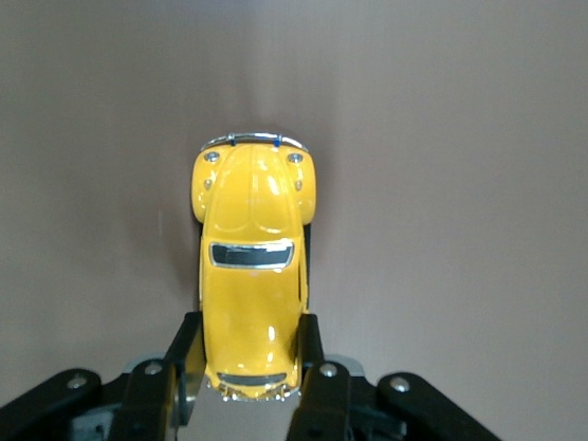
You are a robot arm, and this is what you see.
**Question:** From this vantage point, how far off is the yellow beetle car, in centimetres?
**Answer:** 14.2 cm

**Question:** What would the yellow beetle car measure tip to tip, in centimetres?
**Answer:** 9.9 cm

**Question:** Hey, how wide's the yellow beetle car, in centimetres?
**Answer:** 3.8 cm

